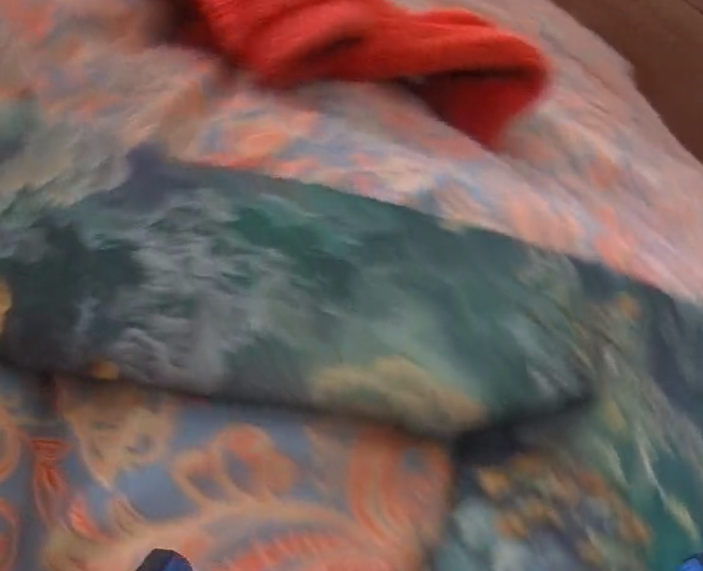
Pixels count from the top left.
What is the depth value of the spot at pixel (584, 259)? 17.9 in.
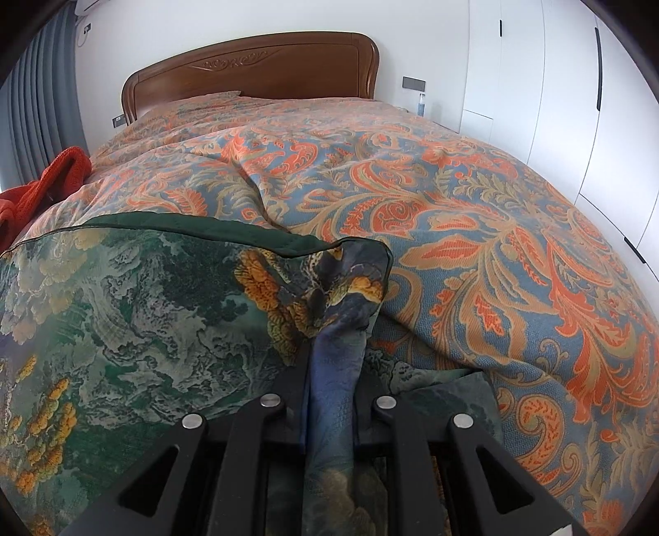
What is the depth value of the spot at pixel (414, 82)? 47.5 in.
